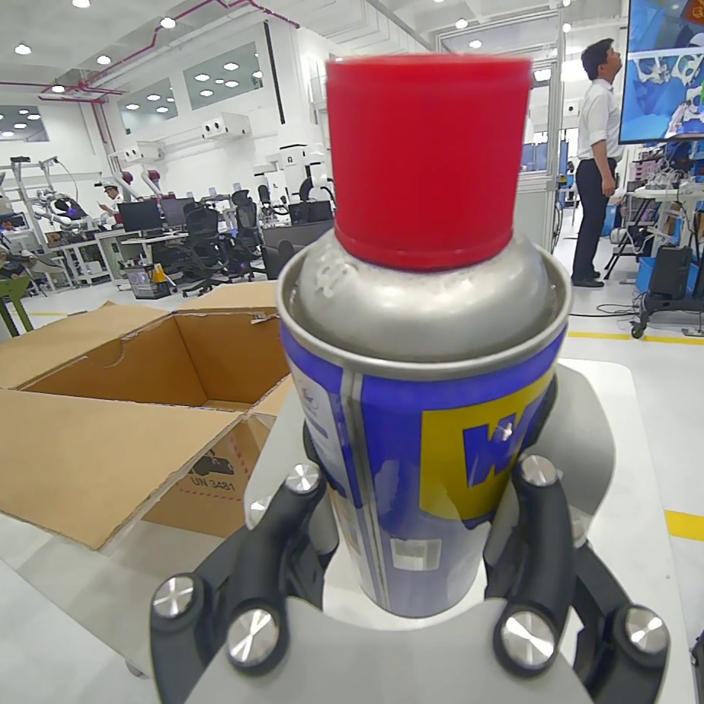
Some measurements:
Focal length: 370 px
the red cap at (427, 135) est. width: 32 millimetres
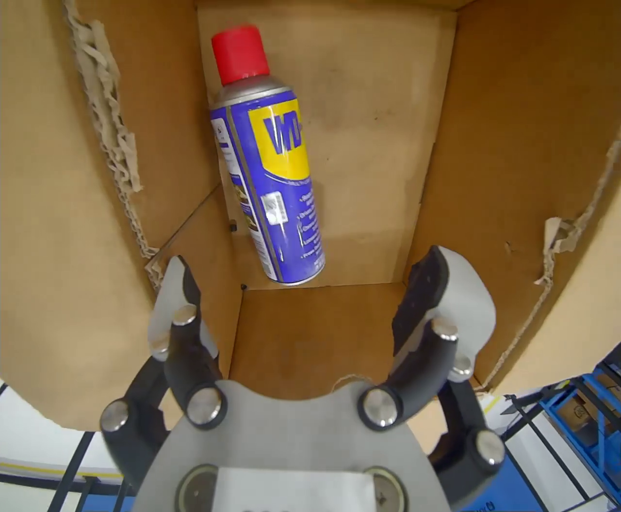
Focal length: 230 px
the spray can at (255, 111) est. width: 61 millimetres
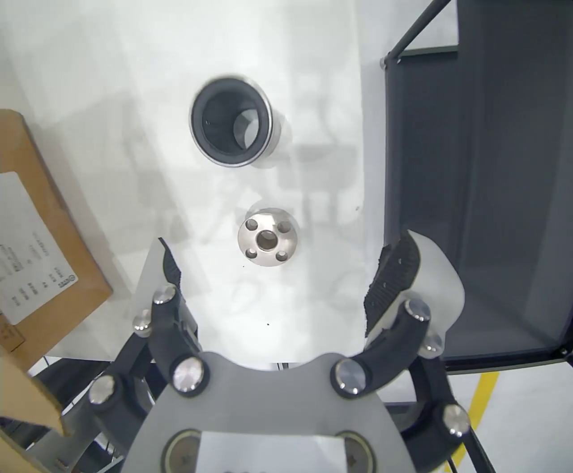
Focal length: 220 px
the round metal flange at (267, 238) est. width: 56 millimetres
